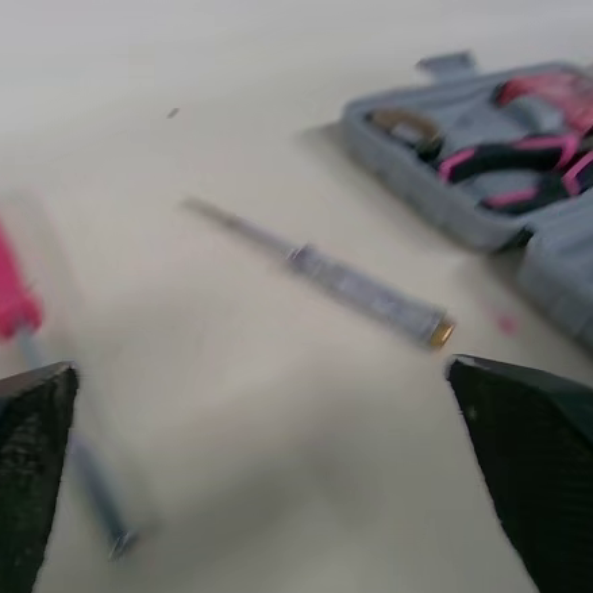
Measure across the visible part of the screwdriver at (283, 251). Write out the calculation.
Real size ~ 12.8 cm
Opposite edges: (184, 202), (450, 335)
Apparent size = sqrt((450 - 184)**2 + (335 - 202)**2) = 297 px
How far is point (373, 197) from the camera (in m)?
0.26
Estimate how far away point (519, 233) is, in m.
0.23
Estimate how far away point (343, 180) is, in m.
0.26
